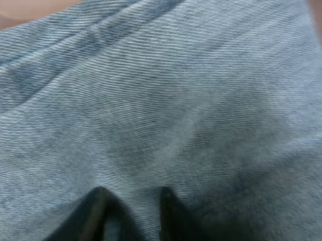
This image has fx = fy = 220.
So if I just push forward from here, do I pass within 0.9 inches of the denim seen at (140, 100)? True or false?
false
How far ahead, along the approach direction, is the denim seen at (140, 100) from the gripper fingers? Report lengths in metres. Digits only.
0.030
